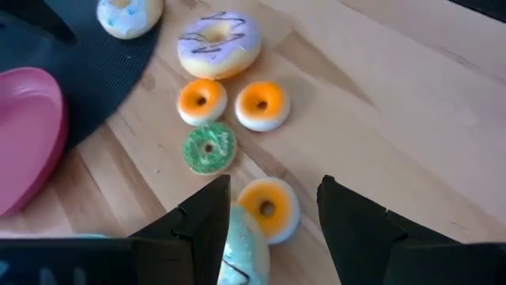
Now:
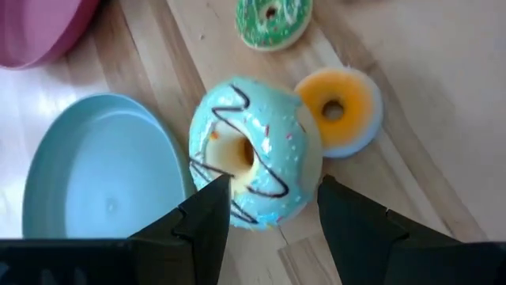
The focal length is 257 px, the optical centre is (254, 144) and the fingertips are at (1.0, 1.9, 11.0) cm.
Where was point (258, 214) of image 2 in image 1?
out of view
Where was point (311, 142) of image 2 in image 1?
[257, 236]
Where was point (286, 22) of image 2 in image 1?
[221, 154]
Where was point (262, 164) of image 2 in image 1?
[227, 263]
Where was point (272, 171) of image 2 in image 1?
[235, 267]
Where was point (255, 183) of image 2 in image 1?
[225, 280]
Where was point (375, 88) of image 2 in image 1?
[290, 187]
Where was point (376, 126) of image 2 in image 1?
[298, 213]
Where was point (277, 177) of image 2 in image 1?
[239, 270]
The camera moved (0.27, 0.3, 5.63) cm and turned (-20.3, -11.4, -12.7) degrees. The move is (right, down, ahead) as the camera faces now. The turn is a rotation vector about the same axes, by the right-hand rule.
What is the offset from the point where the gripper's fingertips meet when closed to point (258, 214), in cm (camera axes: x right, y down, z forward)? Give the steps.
In image 1: out of view, so can't triangulate
Estimated depth ≈ 11.7 cm
Right of the camera = (x − centre x) × depth ÷ focal length = (258 − 254) × 11.7 ÷ 257 = 0.2 cm
Down from the camera = (y − centre y) × depth ÷ focal length = (214 − 144) × 11.7 ÷ 257 = 3.2 cm
Offset = (right, down, depth) − fingertips = (0.2, 3.2, 11.7) − (1.0, 1.9, 11.0) = (-0.8, 1.3, 0.7) cm
Between the fingers? maybe
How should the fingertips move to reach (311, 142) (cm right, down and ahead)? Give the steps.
In image 1: (257, 236)
Lens distortion: small, but the parallax is too slight for a reliable depth
Estimated depth ≈ 11.3 cm
Right of the camera = (x − centre x) × depth ÷ focal length = (311 − 254) × 11.3 ÷ 257 = 2.5 cm
Down from the camera = (y − centre y) × depth ÷ focal length = (142 − 144) × 11.3 ÷ 257 = -0.1 cm
Offset = (right, down, depth) − fingertips = (2.5, -0.1, 11.3) − (1.0, 1.9, 11.0) = (1.5, -2.0, 0.3) cm
Between the fingers? maybe
